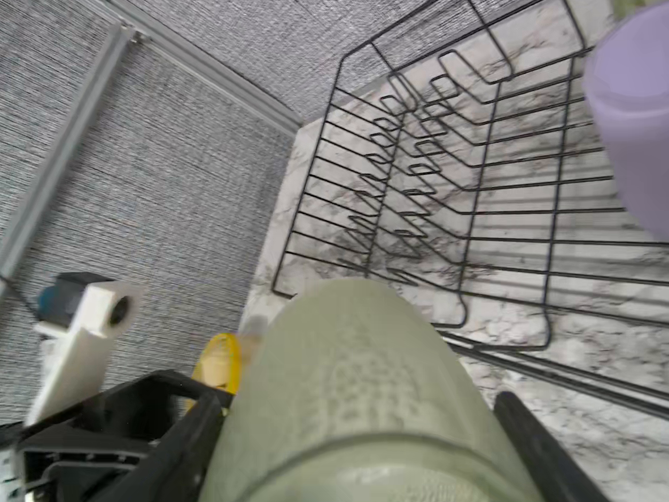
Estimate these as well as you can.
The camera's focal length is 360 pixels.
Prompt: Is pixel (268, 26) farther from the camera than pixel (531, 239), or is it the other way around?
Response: pixel (268, 26)

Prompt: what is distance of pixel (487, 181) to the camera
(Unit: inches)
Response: ~15.1 inches

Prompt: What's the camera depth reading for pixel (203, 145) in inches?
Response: ~31.3 inches

